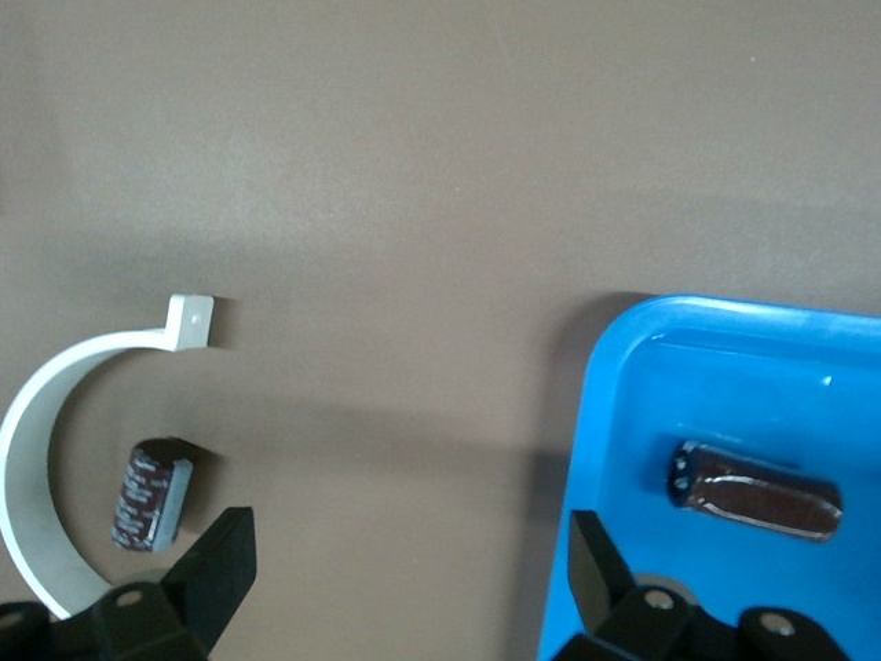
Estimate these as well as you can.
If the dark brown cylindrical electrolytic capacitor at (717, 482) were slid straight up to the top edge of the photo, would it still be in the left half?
no
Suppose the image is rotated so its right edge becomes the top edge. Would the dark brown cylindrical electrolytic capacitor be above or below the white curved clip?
above
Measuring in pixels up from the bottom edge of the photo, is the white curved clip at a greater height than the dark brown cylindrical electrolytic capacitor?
no
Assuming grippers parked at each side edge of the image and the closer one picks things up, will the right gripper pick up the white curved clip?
no
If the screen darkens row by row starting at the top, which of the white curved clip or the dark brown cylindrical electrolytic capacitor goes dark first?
the dark brown cylindrical electrolytic capacitor
